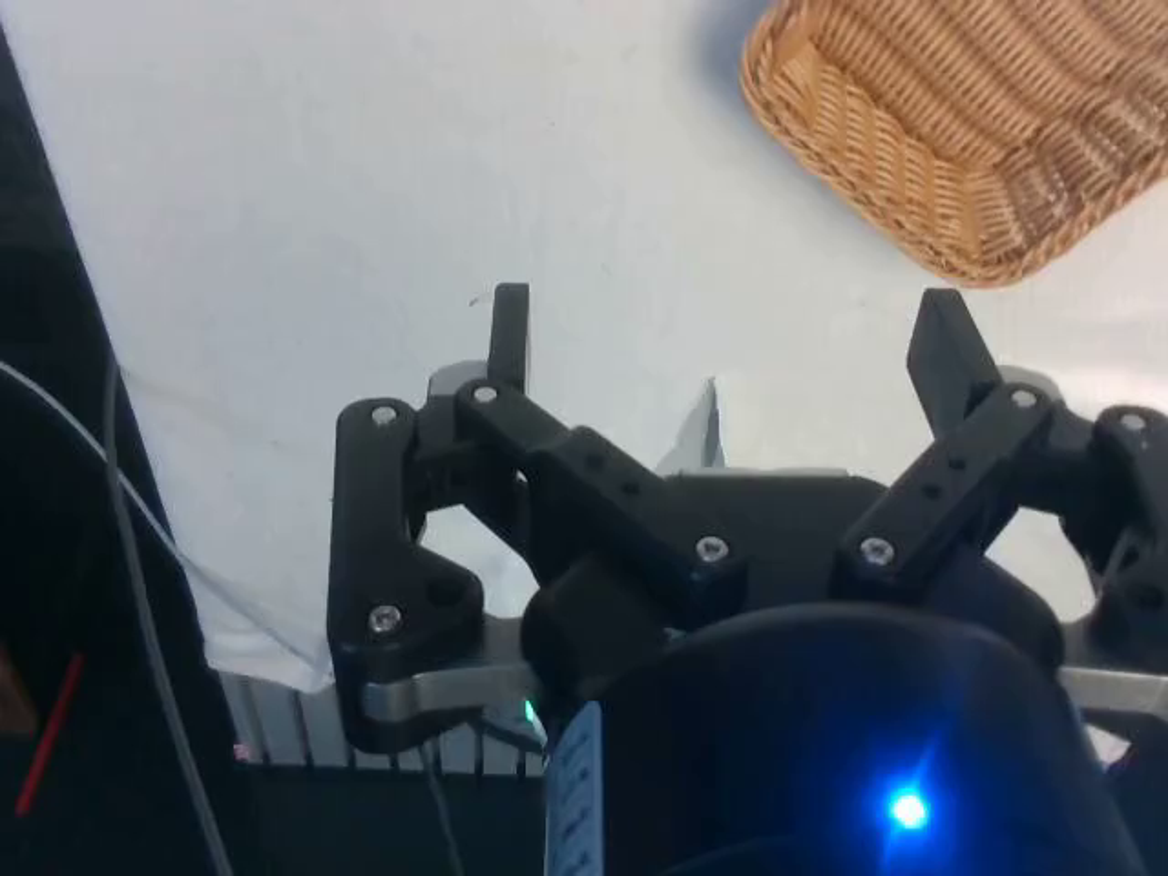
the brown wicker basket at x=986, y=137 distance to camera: 0.565 metres.
